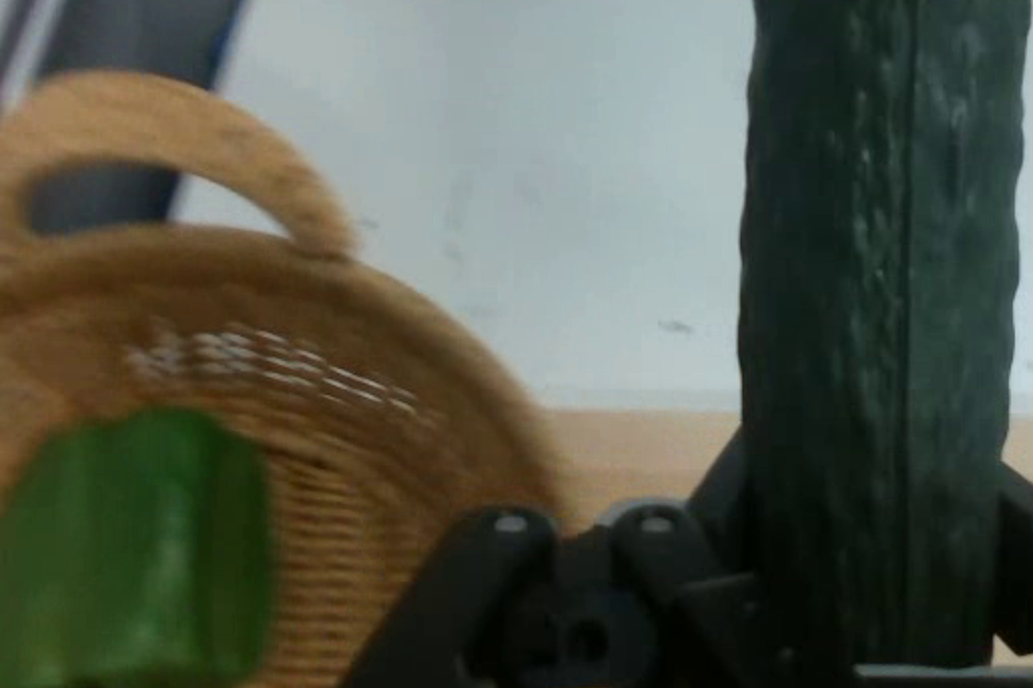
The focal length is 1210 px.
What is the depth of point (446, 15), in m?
0.47
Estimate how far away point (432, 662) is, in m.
0.11
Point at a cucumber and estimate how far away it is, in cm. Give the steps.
Pixel: (893, 203)
Edge pixels: (744, 204), (1016, 225)
Size in the image = √((1016 − 744)² + (225 − 204)²) = 273 px
Actual size ≈ 3.0 cm
Distance = focal length × actual size / size in the image = 1210 × 3.0 / 273 = 13.3 cm
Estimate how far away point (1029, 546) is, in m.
0.14
